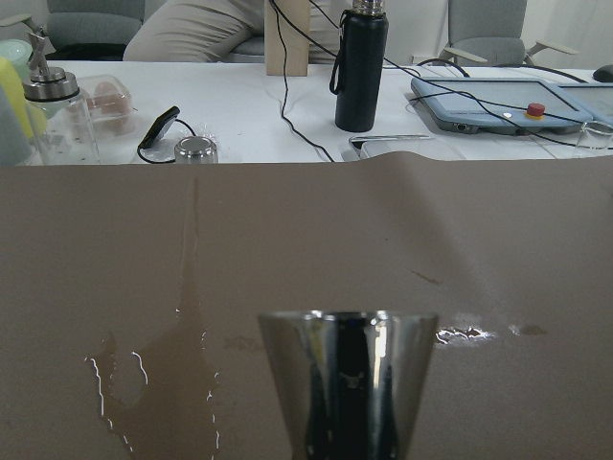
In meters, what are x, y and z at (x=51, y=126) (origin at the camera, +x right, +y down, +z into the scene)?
(-0.264, -0.110, 0.459)

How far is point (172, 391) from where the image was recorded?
249 millimetres

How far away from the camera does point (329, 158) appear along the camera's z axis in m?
0.701

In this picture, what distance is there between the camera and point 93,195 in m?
0.398

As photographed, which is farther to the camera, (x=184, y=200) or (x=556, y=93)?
(x=556, y=93)

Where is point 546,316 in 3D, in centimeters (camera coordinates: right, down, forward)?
(16.7, 5.9, 31.1)

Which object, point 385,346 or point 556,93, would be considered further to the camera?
point 556,93

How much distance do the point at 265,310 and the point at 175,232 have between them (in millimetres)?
114

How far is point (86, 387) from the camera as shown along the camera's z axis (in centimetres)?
24.8

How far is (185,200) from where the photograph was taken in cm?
40.0

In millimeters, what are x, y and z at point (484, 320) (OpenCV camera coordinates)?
(121, 60, 305)

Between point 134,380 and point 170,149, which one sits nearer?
point 134,380

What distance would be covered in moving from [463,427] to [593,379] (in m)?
0.097

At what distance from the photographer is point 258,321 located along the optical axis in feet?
0.964

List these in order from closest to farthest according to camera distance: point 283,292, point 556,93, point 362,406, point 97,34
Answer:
point 362,406
point 283,292
point 556,93
point 97,34

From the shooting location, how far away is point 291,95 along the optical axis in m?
0.907

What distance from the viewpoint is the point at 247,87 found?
928mm

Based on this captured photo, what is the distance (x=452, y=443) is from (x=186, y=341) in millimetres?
163

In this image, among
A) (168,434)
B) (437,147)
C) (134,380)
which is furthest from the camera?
(437,147)

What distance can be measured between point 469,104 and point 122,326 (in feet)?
2.470

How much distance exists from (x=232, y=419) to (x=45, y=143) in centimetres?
38.4

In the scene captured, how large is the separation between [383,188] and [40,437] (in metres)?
0.331

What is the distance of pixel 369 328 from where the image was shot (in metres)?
0.131
